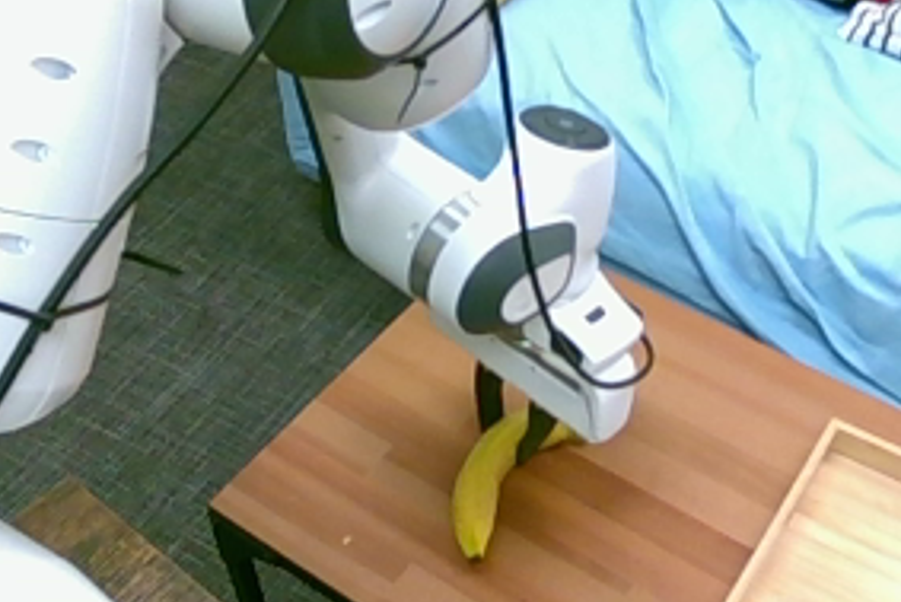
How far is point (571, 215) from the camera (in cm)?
91.3
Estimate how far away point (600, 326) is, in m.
0.992
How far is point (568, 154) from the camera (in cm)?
89.9
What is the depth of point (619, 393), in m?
1.014
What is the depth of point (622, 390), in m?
1.016
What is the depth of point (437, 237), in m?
0.886
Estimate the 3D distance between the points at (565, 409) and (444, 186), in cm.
24.0
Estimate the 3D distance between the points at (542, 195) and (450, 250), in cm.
7.6
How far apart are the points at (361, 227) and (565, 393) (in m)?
0.236
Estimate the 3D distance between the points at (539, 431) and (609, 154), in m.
0.280
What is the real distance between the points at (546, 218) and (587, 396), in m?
0.189
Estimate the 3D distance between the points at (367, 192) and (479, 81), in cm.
23.5
